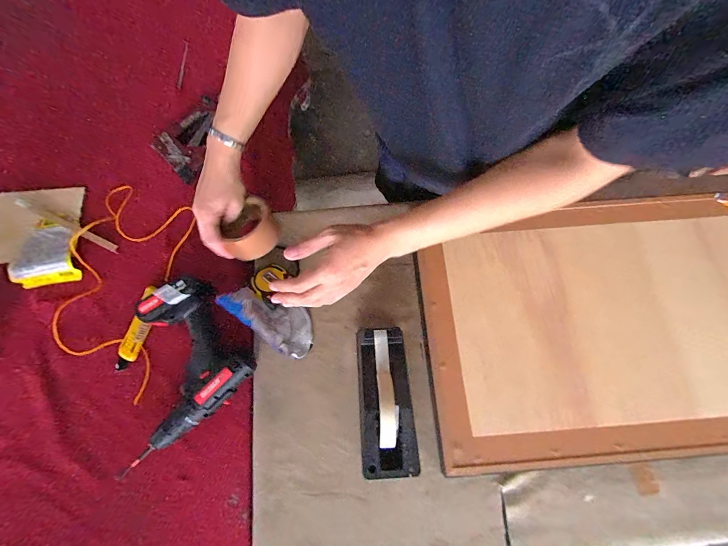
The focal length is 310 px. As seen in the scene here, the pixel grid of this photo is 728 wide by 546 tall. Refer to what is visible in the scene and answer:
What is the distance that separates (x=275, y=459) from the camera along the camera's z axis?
0.478 m

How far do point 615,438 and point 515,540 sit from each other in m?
0.217

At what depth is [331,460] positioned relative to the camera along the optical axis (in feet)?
1.576

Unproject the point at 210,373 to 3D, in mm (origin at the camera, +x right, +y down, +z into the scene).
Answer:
(-246, 160, 494)

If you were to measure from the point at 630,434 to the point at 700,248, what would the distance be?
388 millimetres

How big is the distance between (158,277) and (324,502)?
0.500 m

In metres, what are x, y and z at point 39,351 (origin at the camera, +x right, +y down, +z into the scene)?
(-0.564, 0.137, 0.539)

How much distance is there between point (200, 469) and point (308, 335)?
259 millimetres

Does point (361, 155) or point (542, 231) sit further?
point (361, 155)

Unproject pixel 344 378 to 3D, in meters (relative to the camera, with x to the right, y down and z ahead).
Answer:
(-0.034, 0.176, 0.516)

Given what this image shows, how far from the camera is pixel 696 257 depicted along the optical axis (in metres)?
0.586

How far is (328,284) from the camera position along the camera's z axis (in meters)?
0.389

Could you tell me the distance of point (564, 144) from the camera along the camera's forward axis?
1.041 feet

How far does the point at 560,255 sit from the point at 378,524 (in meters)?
0.528

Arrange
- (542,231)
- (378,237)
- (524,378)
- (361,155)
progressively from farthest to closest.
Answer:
(361,155)
(542,231)
(524,378)
(378,237)

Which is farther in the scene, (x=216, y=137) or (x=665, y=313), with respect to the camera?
(x=665, y=313)

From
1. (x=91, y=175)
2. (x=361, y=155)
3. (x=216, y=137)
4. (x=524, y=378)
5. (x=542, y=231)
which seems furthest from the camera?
(x=361, y=155)

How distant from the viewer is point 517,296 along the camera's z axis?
1.766ft

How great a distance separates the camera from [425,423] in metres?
0.513

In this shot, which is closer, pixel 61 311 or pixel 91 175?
pixel 61 311

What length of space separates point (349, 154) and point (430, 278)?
1050mm

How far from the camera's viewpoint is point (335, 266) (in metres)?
0.377

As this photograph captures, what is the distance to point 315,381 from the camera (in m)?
0.513
